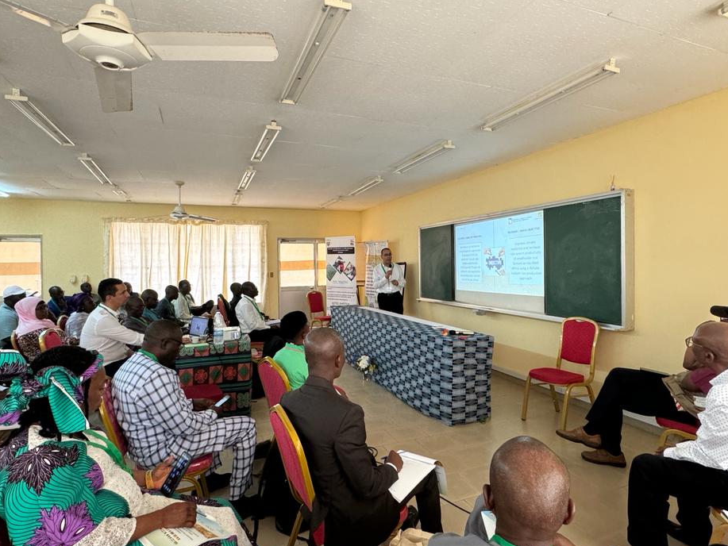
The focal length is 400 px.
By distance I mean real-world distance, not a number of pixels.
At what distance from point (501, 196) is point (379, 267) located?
273cm

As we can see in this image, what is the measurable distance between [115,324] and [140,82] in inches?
81.5

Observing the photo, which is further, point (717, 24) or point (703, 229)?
point (703, 229)

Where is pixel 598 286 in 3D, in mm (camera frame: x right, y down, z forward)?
(2280, 121, 3910)

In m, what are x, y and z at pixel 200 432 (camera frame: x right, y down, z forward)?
(-0.86, 0.83, 2.14)

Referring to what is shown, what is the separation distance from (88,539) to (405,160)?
183 inches

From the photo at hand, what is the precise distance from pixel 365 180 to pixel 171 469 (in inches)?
195

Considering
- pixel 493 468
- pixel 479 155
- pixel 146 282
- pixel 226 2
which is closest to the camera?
pixel 493 468

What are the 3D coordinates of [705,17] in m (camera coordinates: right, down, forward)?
(1.78, -1.33, 2.07)

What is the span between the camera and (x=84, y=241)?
7721mm

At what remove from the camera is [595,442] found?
309 centimetres

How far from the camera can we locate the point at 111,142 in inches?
165

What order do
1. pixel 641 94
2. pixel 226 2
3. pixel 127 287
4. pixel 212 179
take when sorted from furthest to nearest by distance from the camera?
pixel 212 179 → pixel 127 287 → pixel 641 94 → pixel 226 2

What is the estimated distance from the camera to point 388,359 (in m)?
4.66

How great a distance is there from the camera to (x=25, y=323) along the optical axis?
13.7 feet

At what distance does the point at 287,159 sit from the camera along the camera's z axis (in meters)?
4.89

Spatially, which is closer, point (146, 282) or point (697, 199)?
point (697, 199)

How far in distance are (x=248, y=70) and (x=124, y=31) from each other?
1327mm

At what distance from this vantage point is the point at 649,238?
11.6 ft

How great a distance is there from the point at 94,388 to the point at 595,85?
356cm

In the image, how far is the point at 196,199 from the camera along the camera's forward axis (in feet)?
25.5

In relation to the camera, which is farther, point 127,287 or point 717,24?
point 127,287

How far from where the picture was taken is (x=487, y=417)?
3.79 m
